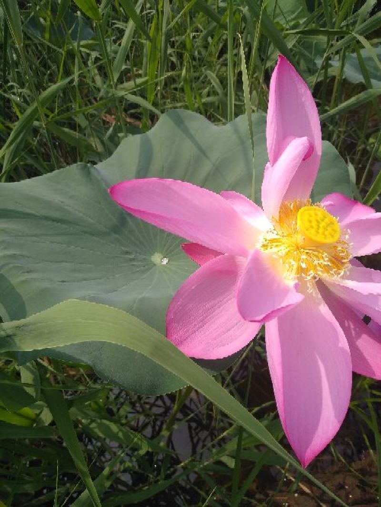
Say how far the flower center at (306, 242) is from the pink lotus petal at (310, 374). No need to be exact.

3 inches

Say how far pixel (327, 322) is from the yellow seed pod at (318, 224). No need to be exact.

2 inches

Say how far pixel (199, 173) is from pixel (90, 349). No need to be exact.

6 inches

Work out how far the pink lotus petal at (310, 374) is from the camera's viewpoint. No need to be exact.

17 inches

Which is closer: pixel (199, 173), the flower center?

the flower center

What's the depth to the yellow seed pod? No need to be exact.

19 inches

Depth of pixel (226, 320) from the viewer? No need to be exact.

18 inches

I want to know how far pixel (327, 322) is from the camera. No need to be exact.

18 inches

